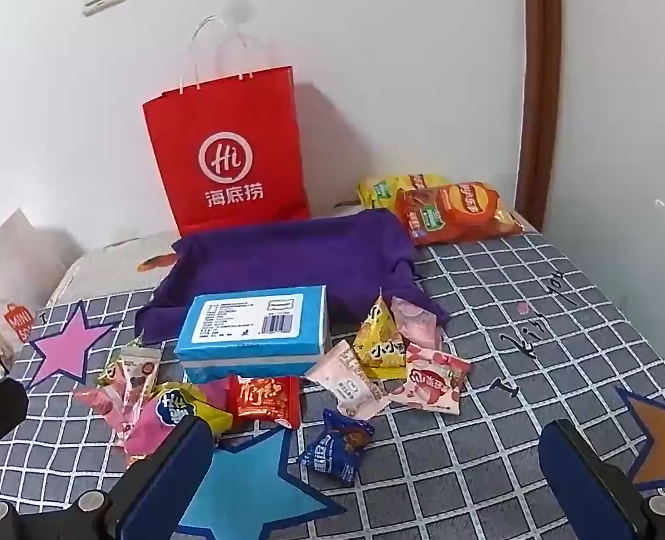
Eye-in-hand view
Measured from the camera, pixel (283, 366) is 0.372 m away.
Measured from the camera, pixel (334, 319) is 0.449 m away.
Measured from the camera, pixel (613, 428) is 0.271 m away.
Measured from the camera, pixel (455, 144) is 0.723 m away.
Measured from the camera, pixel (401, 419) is 0.329 m away.
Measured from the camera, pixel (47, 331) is 0.502 m away.
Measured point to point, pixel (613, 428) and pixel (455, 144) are 0.606 m apart.
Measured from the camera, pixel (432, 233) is 0.561 m away.
